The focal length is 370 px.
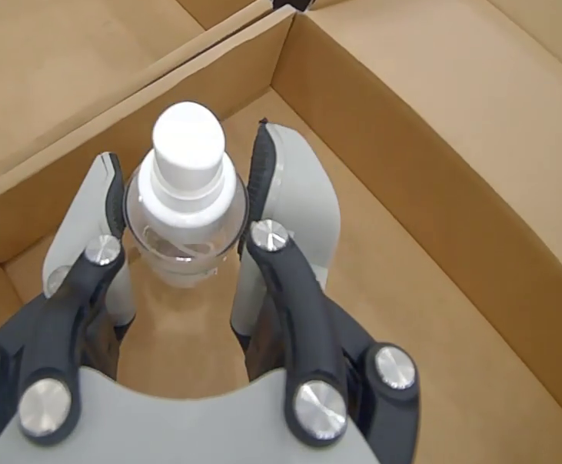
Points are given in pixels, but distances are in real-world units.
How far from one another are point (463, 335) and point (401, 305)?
3.8 centimetres

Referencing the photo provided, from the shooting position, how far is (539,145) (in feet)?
0.712

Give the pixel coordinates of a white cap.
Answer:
(186,183)

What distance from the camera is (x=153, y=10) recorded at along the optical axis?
9.22 inches

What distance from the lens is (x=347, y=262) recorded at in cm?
23.1

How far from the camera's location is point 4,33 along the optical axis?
207mm

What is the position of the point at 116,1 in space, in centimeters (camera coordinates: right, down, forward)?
(-12.0, -16.9, 22.9)

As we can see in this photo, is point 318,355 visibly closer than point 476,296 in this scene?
Yes

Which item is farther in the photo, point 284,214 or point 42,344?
point 284,214

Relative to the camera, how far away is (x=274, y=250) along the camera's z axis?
90mm

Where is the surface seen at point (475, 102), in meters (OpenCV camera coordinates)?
(0.104, -0.069, 0.208)

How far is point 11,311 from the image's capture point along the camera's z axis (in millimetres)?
170

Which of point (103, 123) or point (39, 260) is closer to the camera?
point (103, 123)

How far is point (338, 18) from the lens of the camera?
0.628 feet

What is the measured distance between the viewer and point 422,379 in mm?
228

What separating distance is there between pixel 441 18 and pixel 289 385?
0.260m

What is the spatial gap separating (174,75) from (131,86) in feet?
0.070

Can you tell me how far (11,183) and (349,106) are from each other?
0.175 meters
